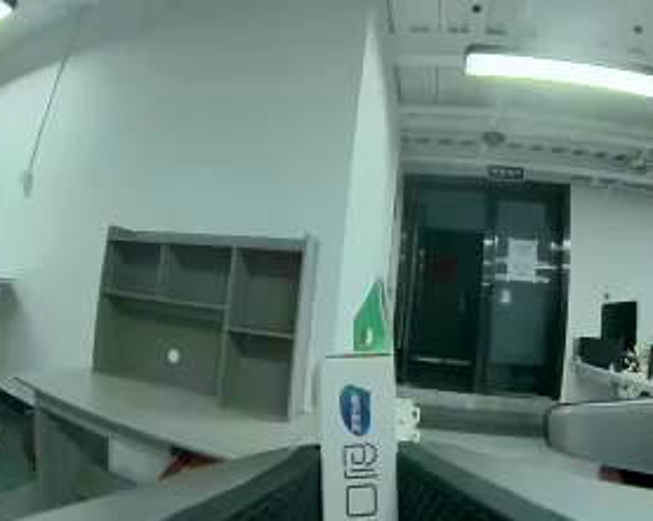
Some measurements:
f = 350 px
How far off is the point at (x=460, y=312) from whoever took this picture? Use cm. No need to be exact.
Roughly 374 cm.
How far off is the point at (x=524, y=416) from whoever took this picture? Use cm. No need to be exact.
Roughly 320 cm.
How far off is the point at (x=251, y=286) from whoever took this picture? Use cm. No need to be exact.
Roughly 128 cm.
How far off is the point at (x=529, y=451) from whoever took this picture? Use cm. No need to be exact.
Roughly 263 cm.
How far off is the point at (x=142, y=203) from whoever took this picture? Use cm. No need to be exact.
Roughly 146 cm.
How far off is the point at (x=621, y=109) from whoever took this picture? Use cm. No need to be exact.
Roughly 232 cm.
